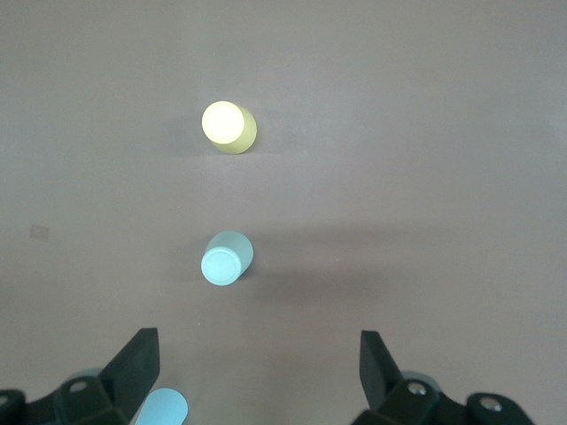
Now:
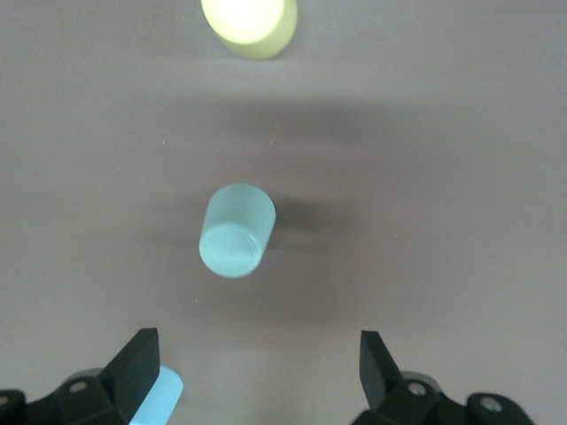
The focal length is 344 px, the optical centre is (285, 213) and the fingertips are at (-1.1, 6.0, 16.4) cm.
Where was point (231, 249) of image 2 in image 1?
[222, 264]
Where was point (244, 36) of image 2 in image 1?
[225, 140]
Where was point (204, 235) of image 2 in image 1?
[204, 257]
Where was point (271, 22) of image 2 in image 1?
[239, 130]
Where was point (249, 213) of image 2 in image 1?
[234, 243]
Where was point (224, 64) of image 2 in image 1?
[216, 157]
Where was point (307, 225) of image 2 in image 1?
[277, 257]
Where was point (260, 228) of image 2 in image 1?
[242, 253]
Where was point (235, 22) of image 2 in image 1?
[219, 132]
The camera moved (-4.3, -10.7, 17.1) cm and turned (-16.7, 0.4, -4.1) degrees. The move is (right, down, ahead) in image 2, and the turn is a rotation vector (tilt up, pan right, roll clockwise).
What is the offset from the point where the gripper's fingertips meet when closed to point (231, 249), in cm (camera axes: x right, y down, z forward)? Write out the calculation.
Match in image 1: (222, 264)
Lens distortion: small
Corrected for the turn = (222, 264) rotated by (16.7, -0.4, 4.1) degrees = (220, 158)
Shift in y = 158 - 249 = -91 px
Pixels from centre = 158 - 213 = -55 px
Depth = (focal length × move down - pixels from centre × move ahead) / shift = (344 × (-10.7) - (-55) × 17.1) / (-91) = (-3680.8 - (-940.5)) / (-91) = -2740.3 / (-91) = 30.1 cm
Right of the camera = (x - centre x) × depth / focal length = (231 - 285) × 30.1 / 344 = -4.7 cm
Down from the camera = (y - centre y) × depth / focal length = (249 - 213) × 30.1 / 344 = 3.2 cm
Offset = (right, down, depth) - fingertips = (-4.7, 3.2, 30.1) - (-1.1, 6.0, 16.4) = (-3.6, -2.8, 13.7) cm
Between the fingers? no
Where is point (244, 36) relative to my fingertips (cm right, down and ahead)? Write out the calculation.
Match in image 1: (225, 140)
Lens distortion: small
Corrected for the turn = (225, 140) rotated by (16.7, -0.4, 4.1) degrees = (225, 20)
Shift in x = 225 - 244 = -19 px
Pixels from centre = 225 - 285 = -60 px
Depth = (focal length × move right - pixels from centre × move ahead) / shift = (344 × (-4.3) - (-60) × 17.1) / (-19) = (-1479.2 - (-1026)) / (-19) = -453.2 / (-19) = 23.9 cm
Right of the camera = (x - centre x) × depth / focal length = (244 - 285) × 23.9 / 344 = -2.8 cm
Down from the camera = (y - centre y) × depth / focal length = (36 - 213) × 23.9 / 344 = -12.3 cm
Offset = (right, down, depth) - fingertips = (-2.8, -12.3, 23.9) - (-1.1, 6.0, 16.4) = (-1.7, -18.3, 7.5) cm
Between the fingers? no
